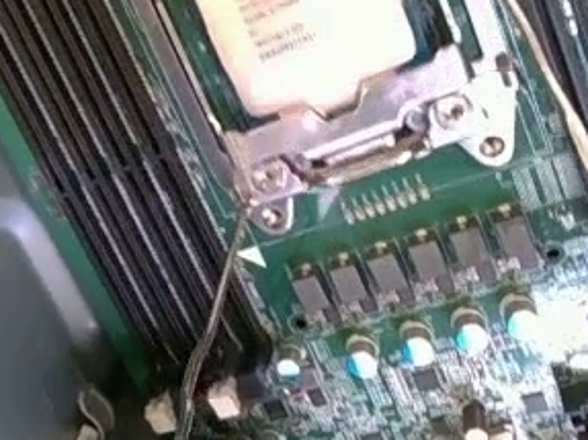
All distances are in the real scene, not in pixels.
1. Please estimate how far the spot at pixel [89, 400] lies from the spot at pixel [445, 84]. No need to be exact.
Around 13 centimeters.
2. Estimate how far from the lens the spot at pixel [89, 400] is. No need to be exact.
Around 22 centimeters.
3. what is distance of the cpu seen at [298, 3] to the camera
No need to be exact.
Around 19 centimeters.
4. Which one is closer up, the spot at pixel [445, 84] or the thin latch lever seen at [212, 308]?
The spot at pixel [445, 84].
